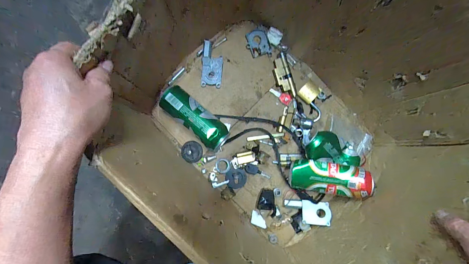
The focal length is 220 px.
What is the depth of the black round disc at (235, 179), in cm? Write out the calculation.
Edges: (225, 178), (246, 178)
Actual size ≈ 5.2 cm
Size in the image = 246 - 225 = 21 px
Depth = focal length * actual size / size in the image = 220 * 5.2 / 21 = 54.5 cm
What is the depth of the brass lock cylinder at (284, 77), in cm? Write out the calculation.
Edges: (282, 51), (293, 97)
Actual size ≈ 11.7 cm
Size in the image = sqrt((293 - 282)^2 + (97 - 51)^2) = 47 px
Depth = focal length * actual size / size in the image = 220 * 11.7 / 47 = 54.8 cm
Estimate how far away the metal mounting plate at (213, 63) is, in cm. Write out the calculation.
Edges: (208, 40), (204, 86)
Actual size ≈ 11.2 cm
Size in the image = sqrt((208 - 204)^2 + (86 - 40)^2) = 46 px
Depth = focal length * actual size / size in the image = 220 * 11.2 / 46 = 53.6 cm
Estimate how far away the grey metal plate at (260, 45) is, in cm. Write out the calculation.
Edges: (258, 28), (268, 55)
Actual size ≈ 7.2 cm
Size in the image = sqrt((268 - 258)^2 + (55 - 28)^2) = 29 px
Depth = focal length * actual size / size in the image = 220 * 7.2 / 29 = 54.6 cm
